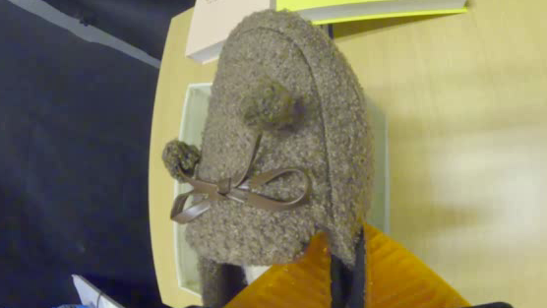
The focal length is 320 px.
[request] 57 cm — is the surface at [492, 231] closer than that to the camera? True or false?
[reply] True
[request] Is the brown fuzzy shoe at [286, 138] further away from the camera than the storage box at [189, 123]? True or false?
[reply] False
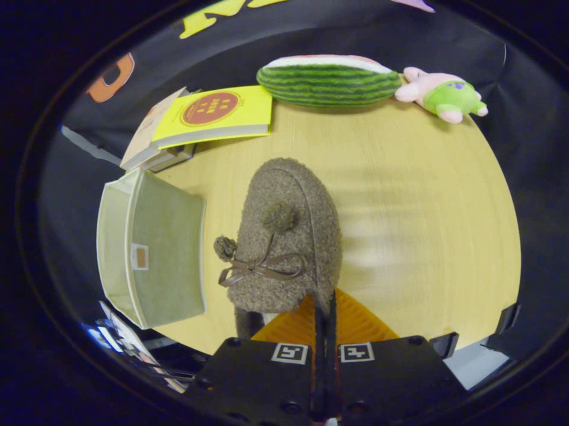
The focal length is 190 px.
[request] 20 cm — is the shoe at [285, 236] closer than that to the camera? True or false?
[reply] True
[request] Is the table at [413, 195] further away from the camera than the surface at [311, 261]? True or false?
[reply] True
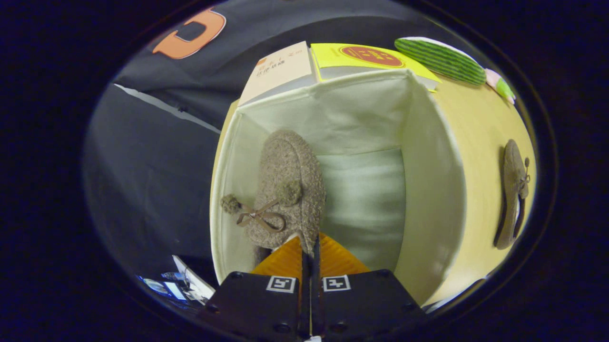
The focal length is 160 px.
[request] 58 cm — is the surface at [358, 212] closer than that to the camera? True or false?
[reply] True
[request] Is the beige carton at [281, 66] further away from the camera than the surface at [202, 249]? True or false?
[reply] False
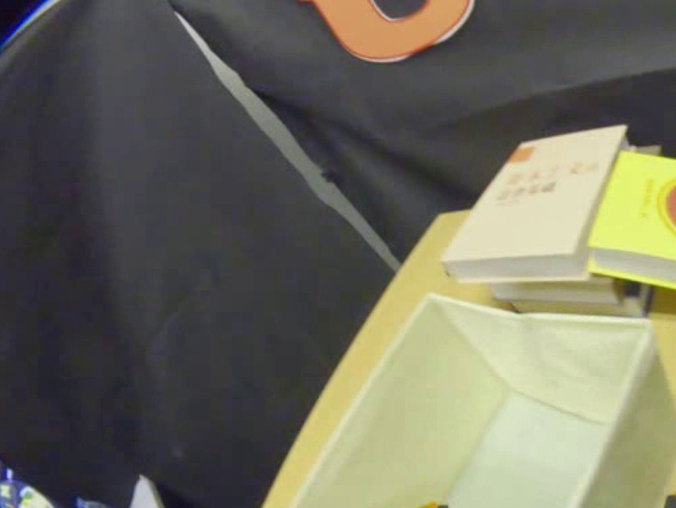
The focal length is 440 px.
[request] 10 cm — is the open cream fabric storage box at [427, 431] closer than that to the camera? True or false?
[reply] False
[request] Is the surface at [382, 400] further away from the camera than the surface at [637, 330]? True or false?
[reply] True
